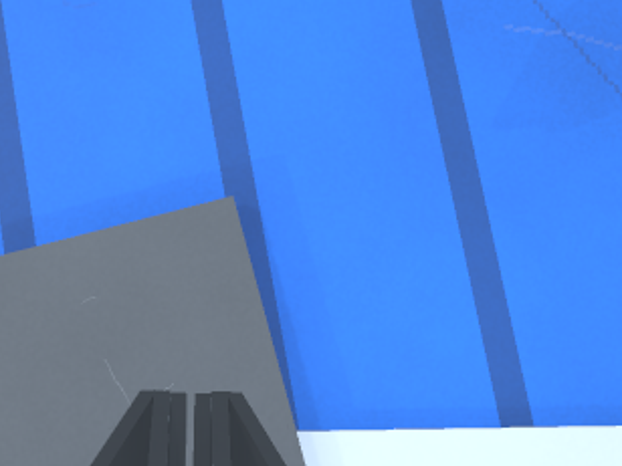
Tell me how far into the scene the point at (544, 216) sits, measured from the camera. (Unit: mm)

Relative to the camera, the point at (544, 216) sits at a depth of 167 millimeters.

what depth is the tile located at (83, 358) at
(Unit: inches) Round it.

Relative to the camera, the tile located at (83, 358) sits at a depth of 6 inches.

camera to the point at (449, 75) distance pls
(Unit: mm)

Relative to the camera, the point at (449, 75) sits at a depth of 168 millimeters.

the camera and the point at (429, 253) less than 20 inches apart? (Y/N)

Y.

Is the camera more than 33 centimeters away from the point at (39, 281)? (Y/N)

N.

